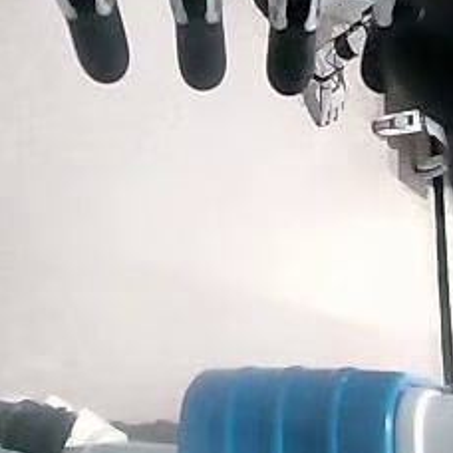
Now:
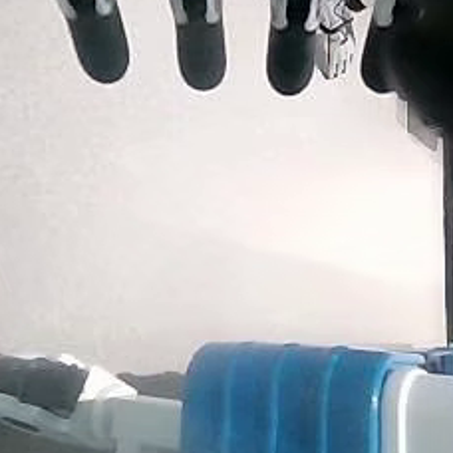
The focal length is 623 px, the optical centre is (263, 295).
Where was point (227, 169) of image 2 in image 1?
[222, 214]
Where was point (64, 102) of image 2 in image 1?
[59, 141]
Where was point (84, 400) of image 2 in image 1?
[71, 446]
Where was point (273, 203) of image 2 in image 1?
[267, 249]
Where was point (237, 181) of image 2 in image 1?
[232, 226]
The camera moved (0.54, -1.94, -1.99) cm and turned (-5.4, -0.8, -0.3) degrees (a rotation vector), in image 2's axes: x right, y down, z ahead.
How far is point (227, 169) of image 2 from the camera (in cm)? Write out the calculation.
In image 1: (222, 214)
Lens distortion: small
Without the rotation = (222, 214) rotated by (5.4, 0.8, 0.3) degrees = (231, 153)
Parallax in y = 153 − 169 = -16 px
Pixels from centre = 153 − 295 = -142 px
Depth = (focal length × move down − pixels from centre × move ahead) ÷ parallax = (623 × (-1.94) − (-142) × (-1.99)) ÷ (-16) = (-1208.62 − 282.58) ÷ (-16) = -1491.2 ÷ (-16) = 93.2 cm
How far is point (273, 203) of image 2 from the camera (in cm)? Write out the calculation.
In image 1: (267, 249)
Lens distortion: small
Without the rotation = (267, 249) rotated by (5.4, 0.8, 0.3) degrees = (276, 189)
Parallax in y = 189 − 203 = -14 px
Pixels from centre = 189 − 295 = -106 px
Depth = (focal length × move down − pixels from centre × move ahead) ÷ parallax = (623 × (-1.94) − (-106) × (-1.99)) ÷ (-14) = (-1208.62 − 210.94) ÷ (-14) = -1419.56 ÷ (-14) = 101.4 cm
